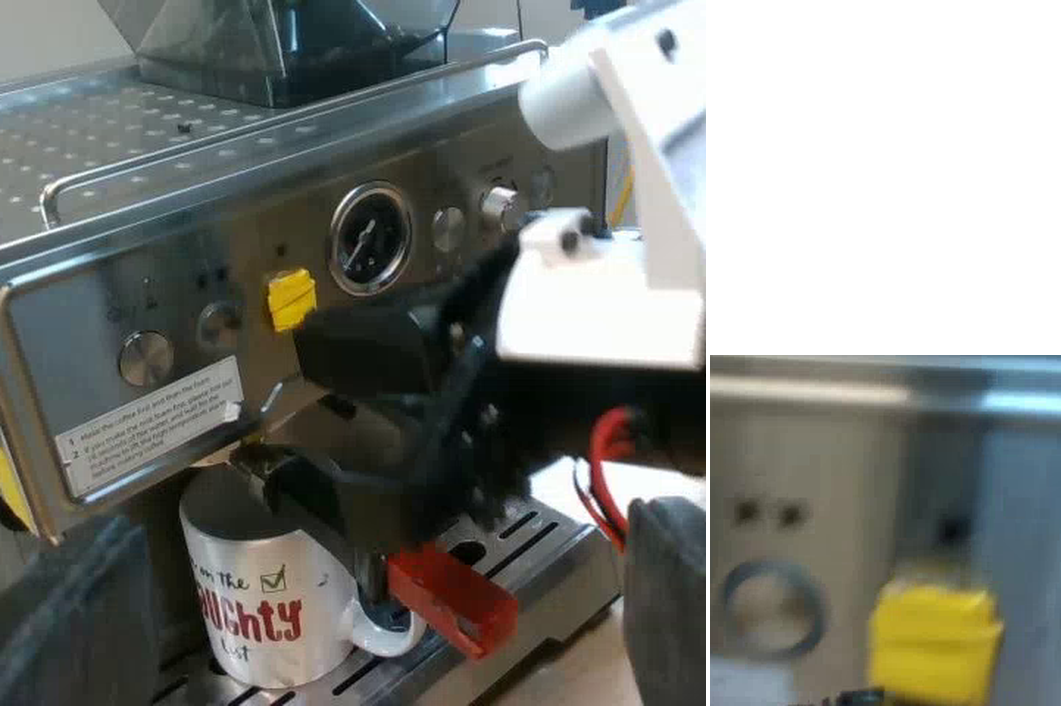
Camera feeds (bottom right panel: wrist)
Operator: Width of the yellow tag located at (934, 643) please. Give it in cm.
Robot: The width across the yellow tag located at (934, 643) works out to 2.2 cm.
